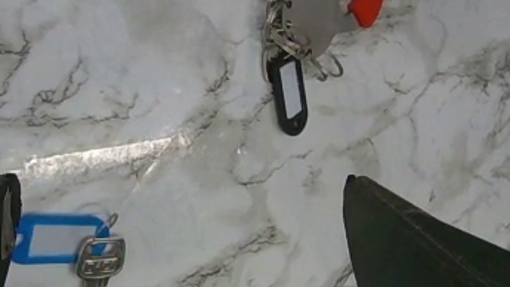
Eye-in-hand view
Does aligning the hand with the silver key involve moving right?
A: No B: Yes
A: No

How far forward along the gripper's axis does the silver key sit relative to the gripper's fingertips?
A: 7 centimetres B: 4 centimetres C: 2 centimetres D: 3 centimetres
B: 4 centimetres

